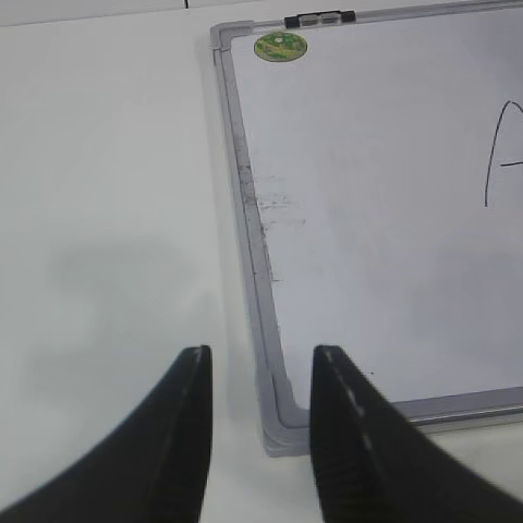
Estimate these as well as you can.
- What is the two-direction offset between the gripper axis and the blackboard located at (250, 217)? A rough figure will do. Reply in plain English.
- In the tool frame, pointing the fingers straight at the blackboard located at (250, 217) calls for a shift of 0.01 m to the left and 0.05 m down.
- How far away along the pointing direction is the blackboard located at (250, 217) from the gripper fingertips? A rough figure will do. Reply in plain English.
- The blackboard located at (250, 217) lies ahead of the gripper tips, along the gripper axis, by 0.29 m.
